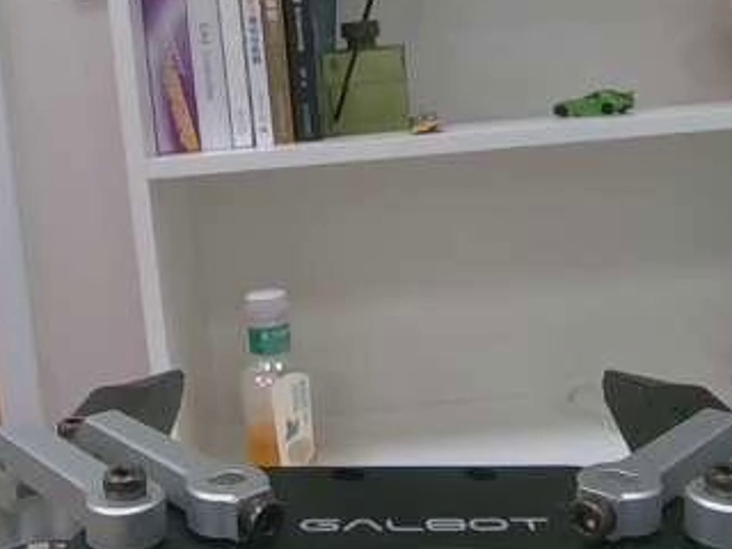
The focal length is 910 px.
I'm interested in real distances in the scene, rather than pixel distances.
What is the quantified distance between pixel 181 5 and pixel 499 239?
471 mm

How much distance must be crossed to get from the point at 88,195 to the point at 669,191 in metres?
0.70

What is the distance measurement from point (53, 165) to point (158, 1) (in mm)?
309

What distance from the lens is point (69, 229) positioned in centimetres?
107.9

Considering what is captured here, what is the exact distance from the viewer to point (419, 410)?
111.1cm

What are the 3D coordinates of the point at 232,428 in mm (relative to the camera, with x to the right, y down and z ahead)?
(-161, 184, 1104)

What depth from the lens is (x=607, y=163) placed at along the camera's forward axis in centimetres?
107.6

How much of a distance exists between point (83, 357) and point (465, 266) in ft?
1.58

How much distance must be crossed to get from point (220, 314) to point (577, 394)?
1.449ft

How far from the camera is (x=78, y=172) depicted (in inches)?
41.90

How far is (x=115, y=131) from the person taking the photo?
3.451 ft

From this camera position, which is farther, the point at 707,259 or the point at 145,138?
the point at 707,259

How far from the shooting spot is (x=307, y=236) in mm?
1082

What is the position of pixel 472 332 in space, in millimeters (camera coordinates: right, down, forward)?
(129, 69, 1114)

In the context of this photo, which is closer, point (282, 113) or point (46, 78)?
point (282, 113)

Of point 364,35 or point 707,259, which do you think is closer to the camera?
point 364,35

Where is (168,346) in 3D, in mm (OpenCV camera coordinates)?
(-187, 67, 860)

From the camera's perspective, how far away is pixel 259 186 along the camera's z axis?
1.07 meters

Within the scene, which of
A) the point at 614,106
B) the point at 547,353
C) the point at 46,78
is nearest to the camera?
the point at 614,106

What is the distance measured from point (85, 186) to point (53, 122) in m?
0.09

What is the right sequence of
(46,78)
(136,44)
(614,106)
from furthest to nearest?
(46,78) > (614,106) > (136,44)

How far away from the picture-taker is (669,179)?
108.3 cm

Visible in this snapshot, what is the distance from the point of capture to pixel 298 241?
1083 millimetres
